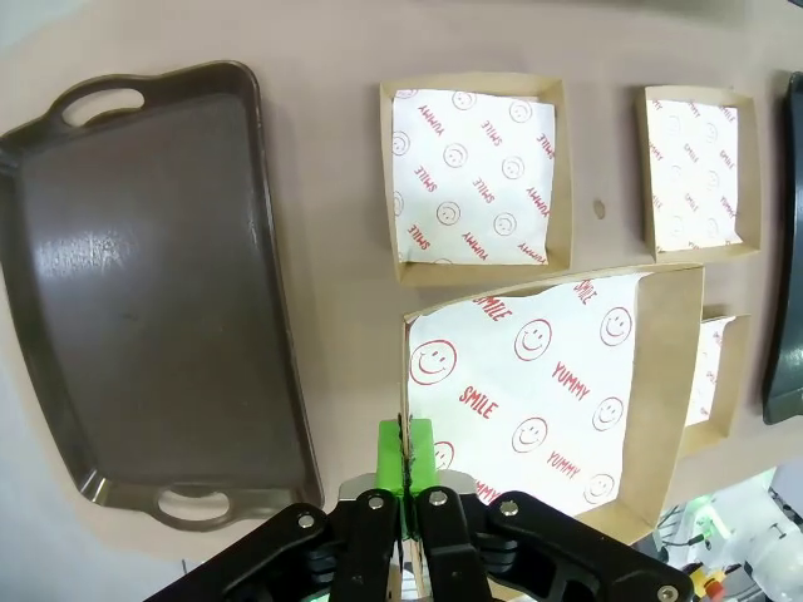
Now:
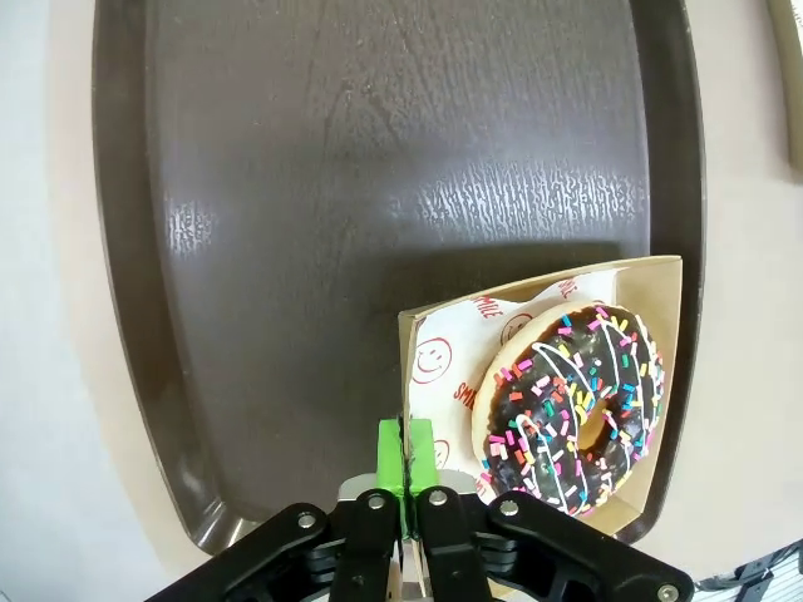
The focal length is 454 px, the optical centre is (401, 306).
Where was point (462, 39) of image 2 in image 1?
[155, 220]
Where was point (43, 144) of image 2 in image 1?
out of view
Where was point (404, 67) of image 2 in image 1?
[130, 239]
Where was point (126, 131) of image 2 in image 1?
[16, 272]
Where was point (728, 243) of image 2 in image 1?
[342, 323]
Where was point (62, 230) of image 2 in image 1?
out of view
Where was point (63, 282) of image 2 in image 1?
out of view
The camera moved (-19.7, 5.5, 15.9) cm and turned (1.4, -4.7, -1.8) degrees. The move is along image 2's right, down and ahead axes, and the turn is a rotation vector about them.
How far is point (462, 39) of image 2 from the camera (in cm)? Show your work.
Match in image 1: (155, 220)
Lens distortion: too large to triangulate
Depth by eye ≈ 18.3 cm
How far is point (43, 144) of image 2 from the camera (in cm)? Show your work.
Match in image 1: out of view, so can't triangulate
Depth by eye ≈ 20.7 cm
